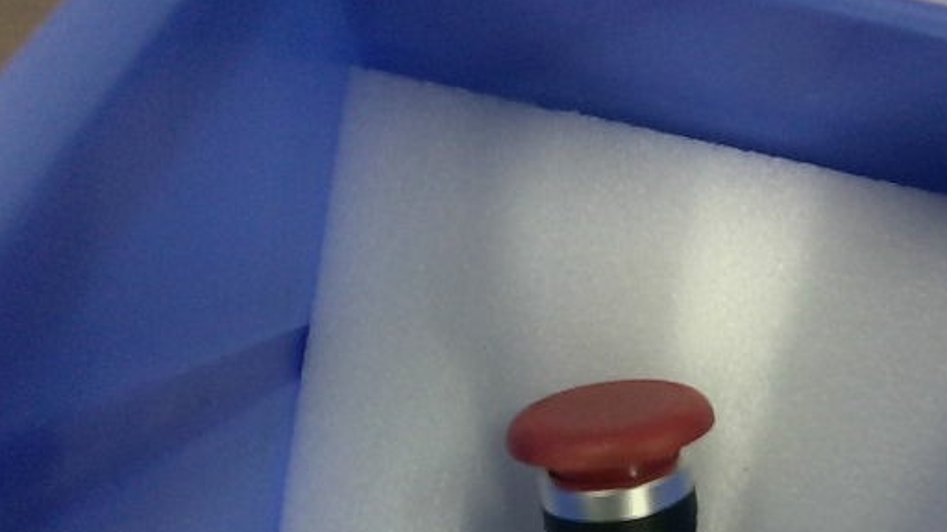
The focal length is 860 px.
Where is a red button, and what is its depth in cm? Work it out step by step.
Location: (611, 433)
Edge pixels: (507, 442), (712, 428)
Size in the image = √((712 − 507)² + (442 − 428)²) = 205 px
Real size ≈ 4.0 cm
Depth = focal length × real size ÷ size in the image = 860 × 4.0 ÷ 205 = 16.8 cm
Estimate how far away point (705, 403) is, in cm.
17.6
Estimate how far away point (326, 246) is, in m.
0.175
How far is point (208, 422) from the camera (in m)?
0.136
